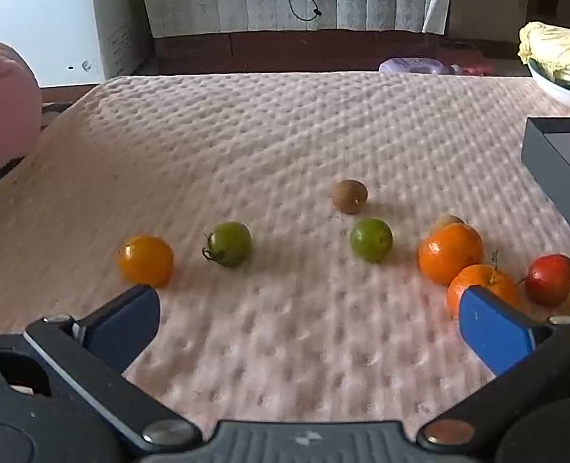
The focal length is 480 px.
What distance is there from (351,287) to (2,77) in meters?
0.353

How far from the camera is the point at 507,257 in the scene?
0.949 ft

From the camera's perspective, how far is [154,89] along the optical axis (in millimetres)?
554

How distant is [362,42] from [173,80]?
131.9 centimetres

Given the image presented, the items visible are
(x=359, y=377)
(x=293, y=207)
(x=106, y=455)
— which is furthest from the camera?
(x=293, y=207)

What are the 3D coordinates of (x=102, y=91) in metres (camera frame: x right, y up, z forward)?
(-0.236, 0.174, 0.559)

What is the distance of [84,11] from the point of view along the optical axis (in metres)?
1.498

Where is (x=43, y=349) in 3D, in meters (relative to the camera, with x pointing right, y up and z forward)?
(-0.048, -0.025, 0.085)

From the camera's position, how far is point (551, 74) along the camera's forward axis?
1.619ft

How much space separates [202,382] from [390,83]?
1.340 ft

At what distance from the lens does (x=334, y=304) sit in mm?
273

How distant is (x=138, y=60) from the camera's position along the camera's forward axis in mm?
1905

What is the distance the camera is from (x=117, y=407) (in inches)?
2.75

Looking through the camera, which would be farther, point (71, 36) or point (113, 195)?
point (71, 36)

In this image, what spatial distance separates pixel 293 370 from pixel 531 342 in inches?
6.20

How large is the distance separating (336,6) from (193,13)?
22.18 inches

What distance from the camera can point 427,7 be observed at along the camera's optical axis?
158.8 centimetres

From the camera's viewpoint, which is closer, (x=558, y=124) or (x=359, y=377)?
(x=359, y=377)

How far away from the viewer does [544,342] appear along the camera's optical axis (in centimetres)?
8.7

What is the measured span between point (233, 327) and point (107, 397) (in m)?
0.194

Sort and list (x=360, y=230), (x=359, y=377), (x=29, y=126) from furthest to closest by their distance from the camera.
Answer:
(x=29, y=126)
(x=360, y=230)
(x=359, y=377)

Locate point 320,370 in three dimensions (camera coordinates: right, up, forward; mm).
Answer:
(18, -71, 238)

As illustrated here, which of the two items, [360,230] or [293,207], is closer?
[360,230]
